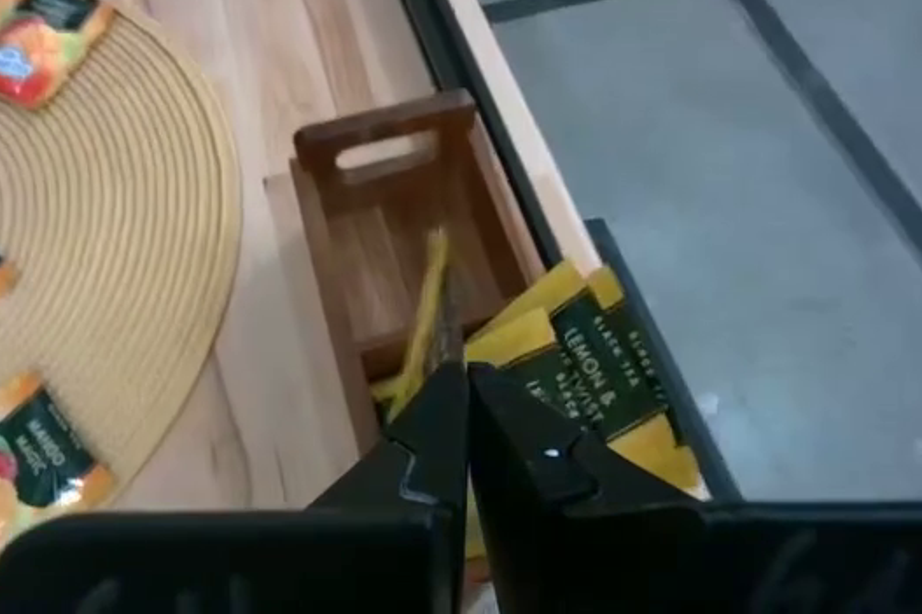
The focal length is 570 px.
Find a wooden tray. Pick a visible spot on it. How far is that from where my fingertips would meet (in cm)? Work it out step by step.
Where the fingertips would meet: pixel (477, 395), depth ≈ 10.9 cm
Wooden tray: pixel (377, 202), depth ≈ 25.6 cm
Ahead = object depth − fingertip depth = 25.6 − 10.9 = 14.7 cm
Right of the fingertips ≈ -3.1 cm
Down from the fingertips ≈ -6.2 cm
Total distance = √(ahead² + right² + down²) = √(14.7² + (-3.1)² + (-6.2)²) = 16.3 cm
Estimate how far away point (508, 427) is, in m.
0.078
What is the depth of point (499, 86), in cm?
29.2
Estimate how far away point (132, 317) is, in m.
0.248
